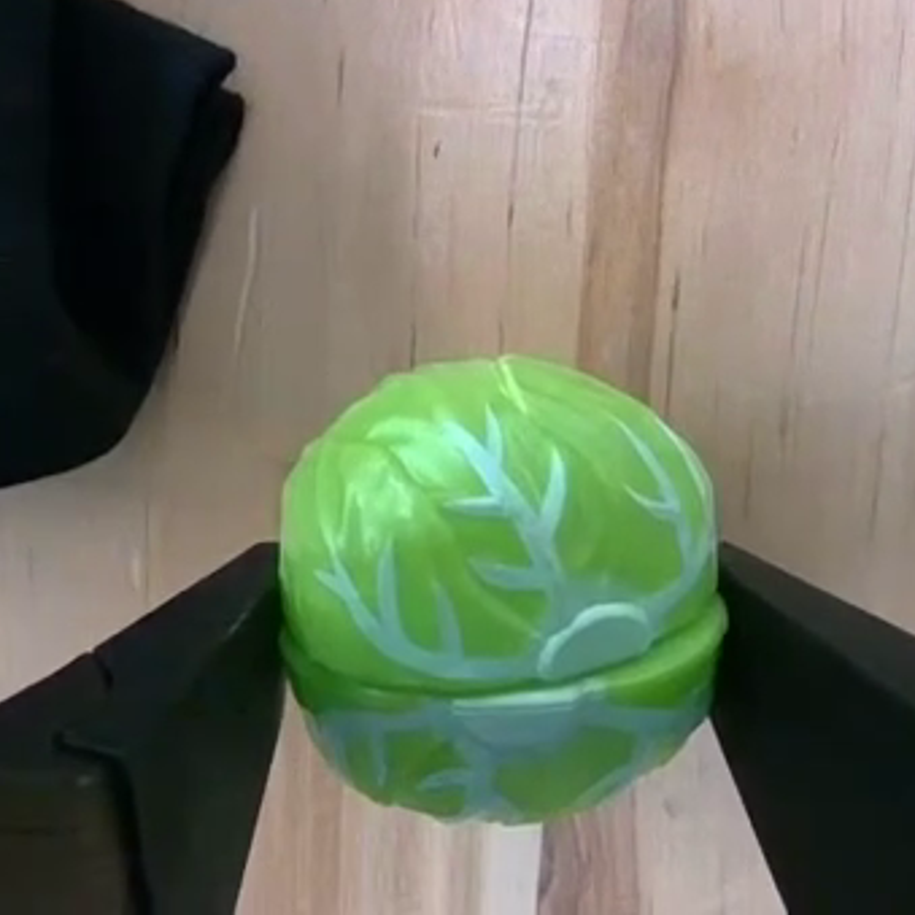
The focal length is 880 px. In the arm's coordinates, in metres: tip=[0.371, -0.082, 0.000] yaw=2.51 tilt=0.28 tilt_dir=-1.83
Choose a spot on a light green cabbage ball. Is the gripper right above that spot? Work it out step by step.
Light green cabbage ball: pixel (503, 608)
Going straight down, the gripper lands at: (507, 590)
Error right in the image ≈ 0.000 m
Error up in the image ≈ 0.008 m, after correcting for the viewing angle (in raw pixels, the point is below the landing spot)
Image right, in the arm's axes = (cos(yaw), sin(yaw)) = (cos(2.51), sin(2.51)) = (-0.807, 0.590)
Image up, in the arm's axes = (-sin(yaw), cos(yaw)) = (-0.590, -0.807)
Move = error right × image right + error up × image up = 0.000 × (-0.807, 0.590) + 0.008 × (-0.590, -0.807) = (-0.005, -0.006) m
Goal = tip + move = (0.371, -0.082) + (-0.005, -0.006) = (0.366, -0.088) m
Length of the move = √((-0.005)² + (-0.006)²) = 0.008 m
Lined up (within 0.02 m)? 0.008 < 0.02, so yes
